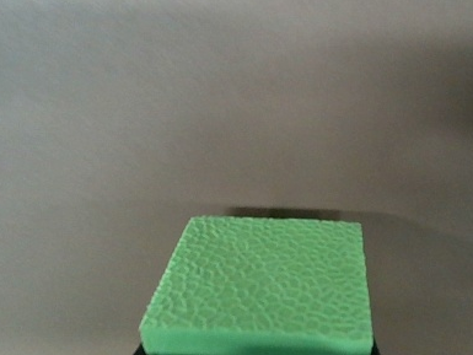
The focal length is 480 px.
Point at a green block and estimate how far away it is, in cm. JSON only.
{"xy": [257, 334], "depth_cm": 11.9}
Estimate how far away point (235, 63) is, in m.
0.168
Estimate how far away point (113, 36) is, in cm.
16.7
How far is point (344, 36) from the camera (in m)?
0.163
